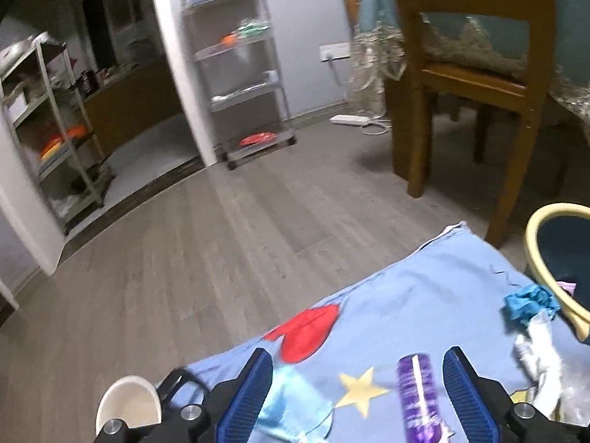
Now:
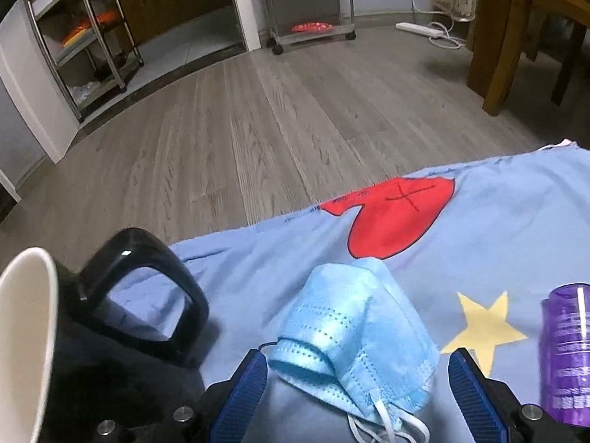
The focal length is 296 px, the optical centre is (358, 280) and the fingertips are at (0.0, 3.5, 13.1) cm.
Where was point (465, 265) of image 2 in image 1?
[348, 356]
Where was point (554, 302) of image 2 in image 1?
[401, 367]
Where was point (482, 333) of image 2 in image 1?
[359, 393]
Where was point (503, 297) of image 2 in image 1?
[369, 371]
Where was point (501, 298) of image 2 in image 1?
[368, 371]
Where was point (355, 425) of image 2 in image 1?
out of view
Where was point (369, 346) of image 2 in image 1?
[289, 406]
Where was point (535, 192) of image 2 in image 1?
[399, 294]
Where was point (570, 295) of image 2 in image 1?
[408, 362]
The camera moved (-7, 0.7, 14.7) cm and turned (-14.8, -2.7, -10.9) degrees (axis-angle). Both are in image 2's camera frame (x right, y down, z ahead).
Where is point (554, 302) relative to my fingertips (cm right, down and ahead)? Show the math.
In image 1: (401, 367)
Lens distortion: too large to triangulate
Depth: about 14.5 cm
Right of the camera: about 11.5 cm
Down from the camera: about 1.3 cm
Offset = (right, down, depth) - fingertips = (11.5, 1.3, 14.5) - (0.0, 3.5, 13.1) = (11.5, -2.2, 1.4) cm
Between the fingers? no
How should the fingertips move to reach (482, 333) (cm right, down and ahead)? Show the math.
In image 1: (359, 393)
Lens distortion: too large to triangulate
Depth: about 15.4 cm
Right of the camera: about 7.0 cm
Down from the camera: about 3.0 cm
Offset = (right, down, depth) - fingertips = (7.0, 3.0, 15.4) - (0.0, 3.5, 13.1) = (7.0, -0.5, 2.3) cm
Between the fingers? no
